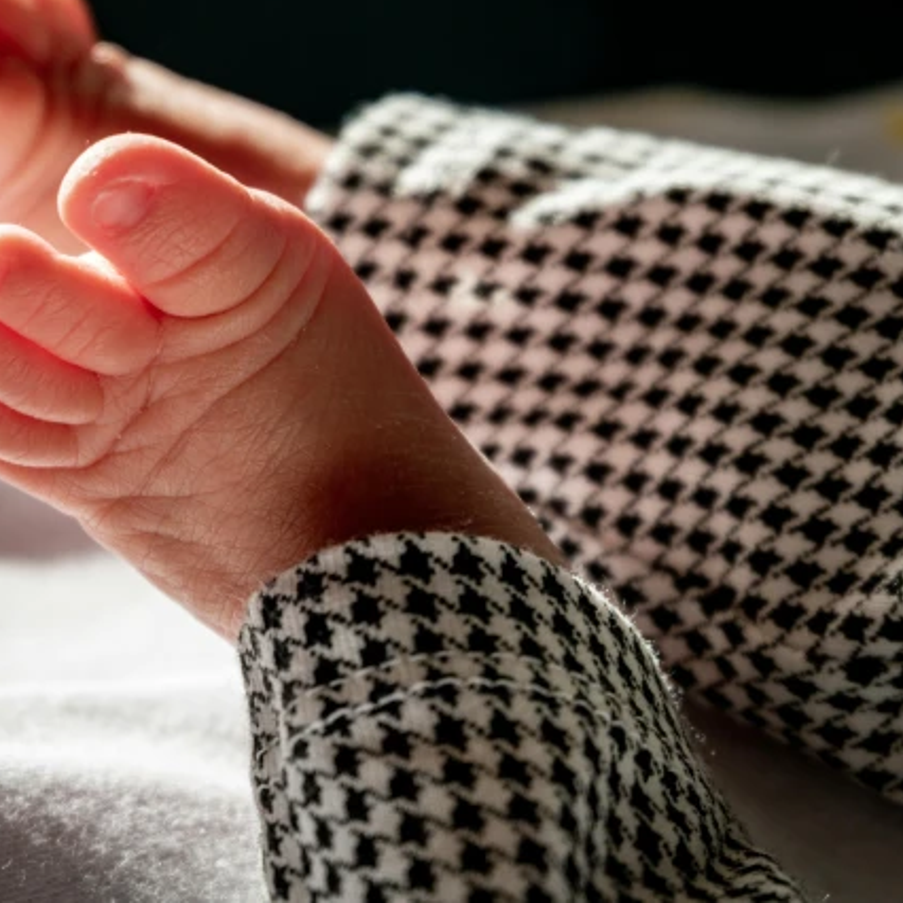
Operator: Could you estimate how far the pajama cuff near x=439, y=636 is from the camera in cm? Just the number.
Robot: 20.5
